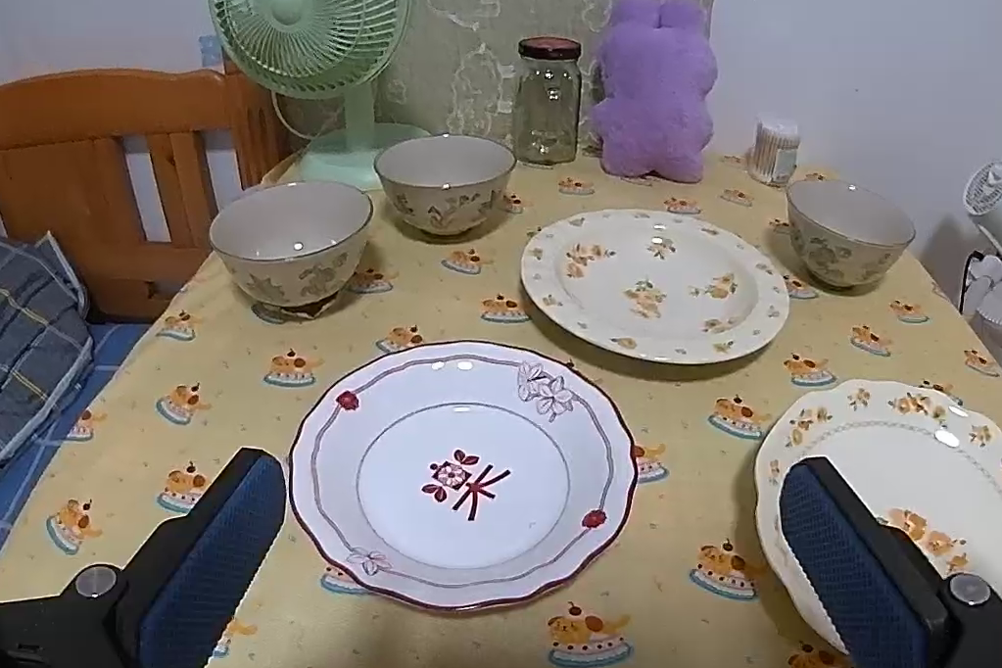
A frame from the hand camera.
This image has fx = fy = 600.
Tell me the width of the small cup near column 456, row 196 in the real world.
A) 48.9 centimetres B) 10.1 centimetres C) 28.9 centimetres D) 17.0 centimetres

B

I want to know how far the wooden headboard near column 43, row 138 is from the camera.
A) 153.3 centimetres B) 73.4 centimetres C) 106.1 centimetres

B

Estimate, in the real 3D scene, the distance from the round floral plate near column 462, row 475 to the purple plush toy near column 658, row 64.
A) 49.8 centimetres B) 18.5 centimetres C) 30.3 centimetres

A

